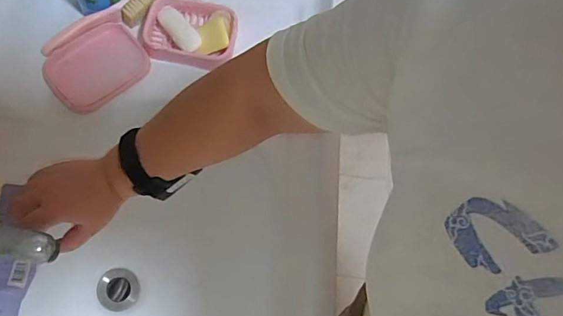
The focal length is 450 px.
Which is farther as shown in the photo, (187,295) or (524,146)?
(187,295)

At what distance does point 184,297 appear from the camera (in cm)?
62.0

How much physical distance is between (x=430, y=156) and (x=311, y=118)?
0.114 m

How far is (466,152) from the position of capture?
24.6cm

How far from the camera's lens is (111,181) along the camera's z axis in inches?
18.06

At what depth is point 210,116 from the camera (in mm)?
412

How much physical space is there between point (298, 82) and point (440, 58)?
12.8cm

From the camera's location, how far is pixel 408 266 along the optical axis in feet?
0.914

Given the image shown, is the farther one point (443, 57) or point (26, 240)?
point (26, 240)

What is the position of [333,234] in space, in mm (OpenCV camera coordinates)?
(61, 95, 573)

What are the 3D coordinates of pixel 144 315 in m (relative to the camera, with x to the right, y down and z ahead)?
(-0.190, 0.218, 0.594)

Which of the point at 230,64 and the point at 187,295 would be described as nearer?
the point at 230,64

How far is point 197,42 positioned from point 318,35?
12.48 inches

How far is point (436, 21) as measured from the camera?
0.245m

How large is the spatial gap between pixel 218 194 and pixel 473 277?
19.20 inches

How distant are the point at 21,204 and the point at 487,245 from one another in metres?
0.415

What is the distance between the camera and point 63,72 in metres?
0.568

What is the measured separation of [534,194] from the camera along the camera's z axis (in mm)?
223

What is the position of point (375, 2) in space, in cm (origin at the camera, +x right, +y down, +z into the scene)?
(5.2, -9.0, 28.2)

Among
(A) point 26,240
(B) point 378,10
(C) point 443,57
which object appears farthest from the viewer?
(A) point 26,240

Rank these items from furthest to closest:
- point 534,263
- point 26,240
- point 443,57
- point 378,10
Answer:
1. point 26,240
2. point 378,10
3. point 443,57
4. point 534,263

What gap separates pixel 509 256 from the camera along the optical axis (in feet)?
0.756

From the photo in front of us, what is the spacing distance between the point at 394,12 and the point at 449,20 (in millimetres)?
36
